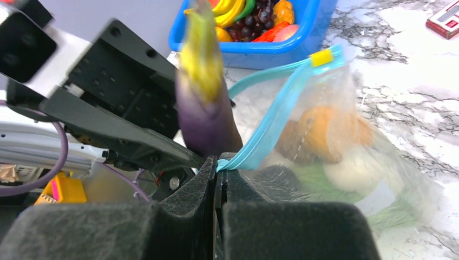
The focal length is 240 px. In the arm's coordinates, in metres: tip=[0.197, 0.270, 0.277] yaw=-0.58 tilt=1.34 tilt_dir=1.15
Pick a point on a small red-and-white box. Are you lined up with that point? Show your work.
Small red-and-white box: at (442, 23)
Going straight down, the gripper lands at: (323, 201)
Offset right in the image ≈ 0.200 m
Offset up in the image ≈ 0.217 m
Image right, in the arm's axes = (cos(yaw), sin(yaw)) = (cos(-0.58), sin(-0.58)) = (0.836, -0.548)
Image up, in the arm's axes = (-sin(yaw), cos(yaw)) = (0.548, 0.836)
Move = offset right × image right + offset up × image up = 0.200 × (0.836, -0.548) + 0.217 × (0.548, 0.836) = (0.286, 0.072) m
Target = tip + move = (0.197, 0.270) + (0.286, 0.072) = (0.483, 0.342) m
Length of the move = √(0.286² + 0.072²) = 0.295 m
Lined up (within 0.02 m)? 0.295 ≥ 0.02, so no
